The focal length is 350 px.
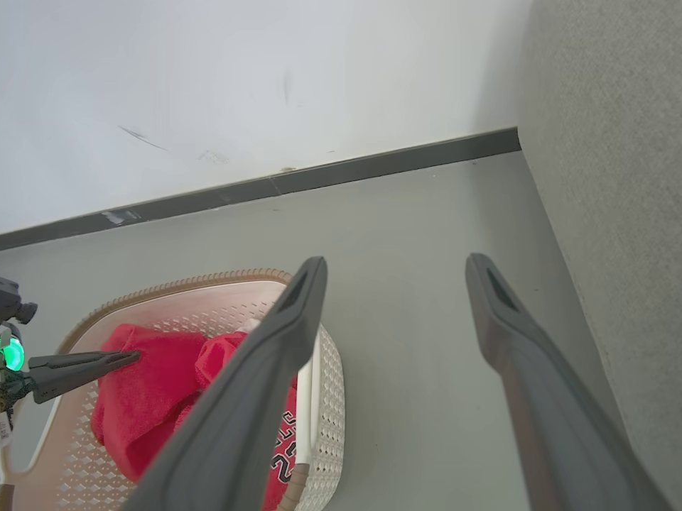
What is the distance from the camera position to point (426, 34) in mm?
395

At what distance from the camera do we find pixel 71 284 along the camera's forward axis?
2.296 feet

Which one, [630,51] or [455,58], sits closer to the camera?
[630,51]

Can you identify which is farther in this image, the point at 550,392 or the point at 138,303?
the point at 138,303

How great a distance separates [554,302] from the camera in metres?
0.379

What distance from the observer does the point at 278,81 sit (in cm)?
46.6

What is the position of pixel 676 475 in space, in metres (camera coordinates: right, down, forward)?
(0.165, 0.110, 0.152)

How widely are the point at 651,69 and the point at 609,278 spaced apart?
119 mm

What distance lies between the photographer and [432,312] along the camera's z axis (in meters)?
0.430

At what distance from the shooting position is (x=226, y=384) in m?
0.071

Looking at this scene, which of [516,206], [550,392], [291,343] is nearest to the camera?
[550,392]

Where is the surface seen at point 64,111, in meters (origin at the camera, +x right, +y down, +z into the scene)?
(-0.400, -0.210, 0.531)

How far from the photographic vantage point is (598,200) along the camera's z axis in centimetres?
20.6

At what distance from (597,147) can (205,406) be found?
0.817 feet

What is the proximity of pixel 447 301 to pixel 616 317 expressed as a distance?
0.231 metres

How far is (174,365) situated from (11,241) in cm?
73.5

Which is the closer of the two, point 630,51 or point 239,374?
point 239,374

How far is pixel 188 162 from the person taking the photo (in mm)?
602

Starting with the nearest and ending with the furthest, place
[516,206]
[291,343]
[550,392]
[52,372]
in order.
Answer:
[550,392] → [291,343] → [52,372] → [516,206]

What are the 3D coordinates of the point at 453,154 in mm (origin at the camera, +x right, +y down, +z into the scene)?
(178, -162, 540)

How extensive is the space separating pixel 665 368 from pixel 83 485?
49.5 centimetres

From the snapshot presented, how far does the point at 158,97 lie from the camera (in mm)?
500

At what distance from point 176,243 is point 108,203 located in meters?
0.170
